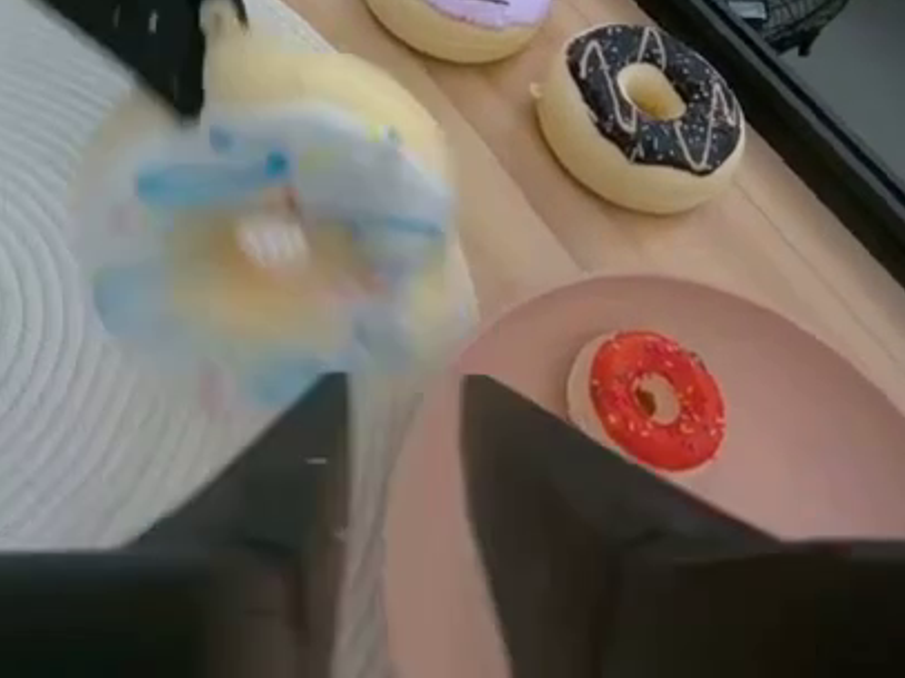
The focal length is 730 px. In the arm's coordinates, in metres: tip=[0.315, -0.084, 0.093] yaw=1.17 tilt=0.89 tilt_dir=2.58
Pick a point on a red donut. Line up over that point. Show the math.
Red donut: pixel (643, 380)
Going straight down, the gripper lands at: (311, 537)
Error right in the image ≈ 0.100 m
Error up in the image ≈ 0.048 m
Image right, in the arm's axes = (cos(yaw), sin(yaw)) = (cos(1.17), sin(1.17)) = (0.390, 0.921)
Image up, in the arm's axes = (-sin(yaw), cos(yaw)) = (-0.921, 0.390)
Move = error right * image right + error up * image up = 0.100 * (0.390, 0.921) + 0.048 * (-0.921, 0.390) = (-0.005, 0.111) m
Goal = tip + move = (0.315, -0.084) + (-0.005, 0.111) = (0.310, 0.027) m
Distance to move = sqrt((-0.005)^2 + 0.111^2) = 0.111 m
Lined up already (within 0.02 m)? 0.111 >= 0.02, so no
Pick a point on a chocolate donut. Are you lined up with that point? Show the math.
Chocolate donut: pixel (692, 141)
Going straight down, the gripper lands at: (311, 537)
Error right in the image ≈ 0.132 m
Error up in the image ≈ 0.140 m
Image right, in the arm's axes = (cos(yaw), sin(yaw)) = (cos(1.17), sin(1.17)) = (0.390, 0.921)
Image up, in the arm's axes = (-sin(yaw), cos(yaw)) = (-0.921, 0.390)
Move = error right * image right + error up * image up = 0.132 * (0.390, 0.921) + 0.140 * (-0.921, 0.390) = (-0.077, 0.176) m
Goal = tip + move = (0.315, -0.084) + (-0.077, 0.176) = (0.238, 0.092) m
Distance to move = sqrt((-0.077)^2 + 0.176^2) = 0.192 m
Lined up (within 0.02 m)? 0.192 >= 0.02, so no
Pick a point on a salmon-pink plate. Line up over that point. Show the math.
Salmon-pink plate: pixel (825, 469)
Going straight down, the gripper lands at: (311, 537)
Error right in the image ≈ 0.177 m
Error up in the image ≈ 0.029 m
Image right, in the arm's axes = (cos(yaw), sin(yaw)) = (cos(1.17), sin(1.17)) = (0.390, 0.921)
Image up, in the arm's axes = (-sin(yaw), cos(yaw)) = (-0.921, 0.390)
Move = error right * image right + error up * image up = 0.177 * (0.390, 0.921) + 0.029 * (-0.921, 0.390) = (0.042, 0.174) m
Goal = tip + move = (0.315, -0.084) + (0.042, 0.174) = (0.357, 0.090) m
Distance to move = sqrt(0.042^2 + 0.174^2) = 0.179 m
Lined up already (within 0.02 m)? 0.179 >= 0.02, so no
